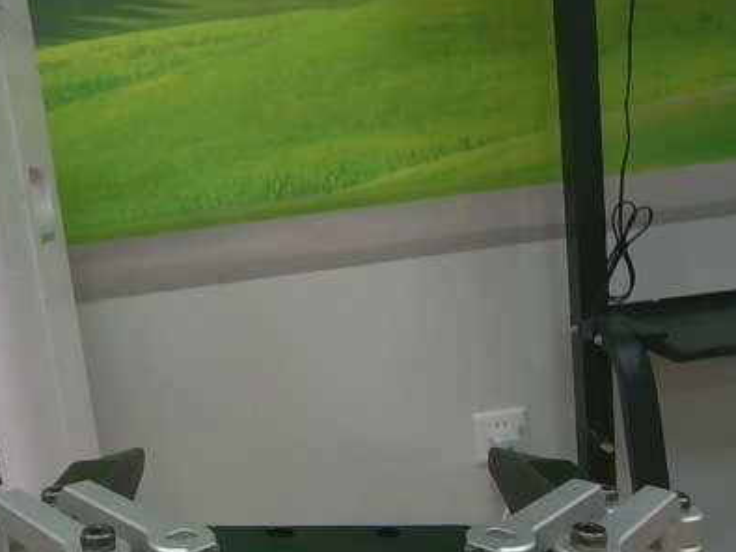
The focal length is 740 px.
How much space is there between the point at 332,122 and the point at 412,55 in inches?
5.93

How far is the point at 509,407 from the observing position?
3.882 feet

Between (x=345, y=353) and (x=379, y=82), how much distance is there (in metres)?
0.403

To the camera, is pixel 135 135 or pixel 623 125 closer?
pixel 135 135

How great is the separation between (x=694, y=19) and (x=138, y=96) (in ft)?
2.708

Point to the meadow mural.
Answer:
(315, 40)

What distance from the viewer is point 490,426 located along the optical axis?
1.175 metres

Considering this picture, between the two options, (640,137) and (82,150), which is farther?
(640,137)

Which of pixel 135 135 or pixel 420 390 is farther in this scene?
pixel 420 390

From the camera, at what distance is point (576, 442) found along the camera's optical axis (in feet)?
3.990

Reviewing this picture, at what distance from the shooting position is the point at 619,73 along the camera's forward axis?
1143 millimetres

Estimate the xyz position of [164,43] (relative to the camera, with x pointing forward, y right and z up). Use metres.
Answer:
(1.012, -0.286, 0.327)

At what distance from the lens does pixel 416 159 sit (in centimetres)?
110.3

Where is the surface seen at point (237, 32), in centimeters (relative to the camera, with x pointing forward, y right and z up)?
(103.0, -18.5, 34.4)

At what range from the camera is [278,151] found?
41.86 inches

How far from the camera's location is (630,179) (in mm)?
1172

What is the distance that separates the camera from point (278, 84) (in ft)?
3.447

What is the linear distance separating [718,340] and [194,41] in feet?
2.576
